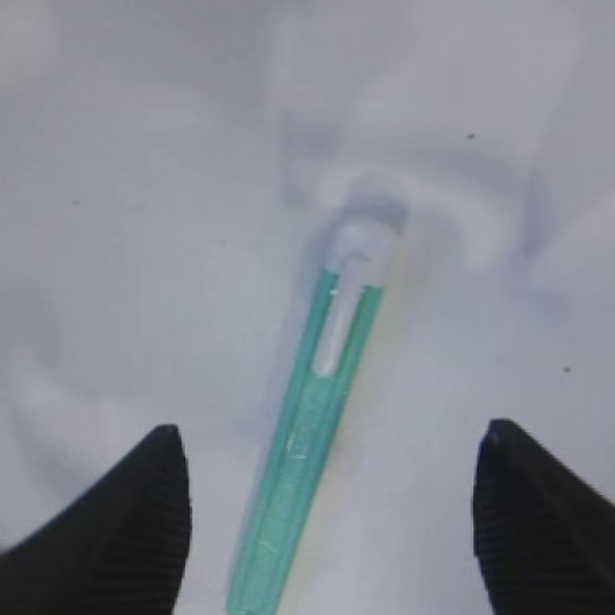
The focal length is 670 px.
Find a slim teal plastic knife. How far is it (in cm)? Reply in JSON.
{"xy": [347, 300], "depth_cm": 14.8}
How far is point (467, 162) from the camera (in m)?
0.146
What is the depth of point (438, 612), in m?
0.192
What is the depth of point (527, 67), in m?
0.138
